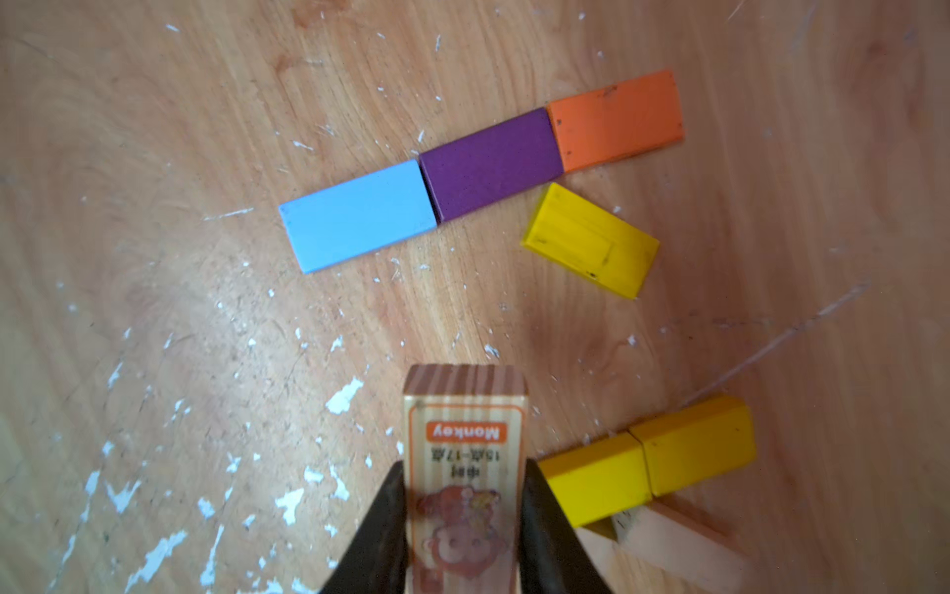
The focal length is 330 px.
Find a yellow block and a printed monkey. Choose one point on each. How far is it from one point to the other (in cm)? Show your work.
Yellow block: at (592, 241), depth ≈ 15.6 cm
Printed monkey: at (461, 543), depth ≈ 8.0 cm
Difference across the image ≈ 9.9 cm
Depth difference = 15.6 - 8.0 = 7.6 cm
Straight-line distance = √(difference across the image² + depth difference²) = √(9.9² + 7.6²) = 12.5 cm
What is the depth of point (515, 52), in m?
0.157
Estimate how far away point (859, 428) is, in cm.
19.6
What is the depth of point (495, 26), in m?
0.155
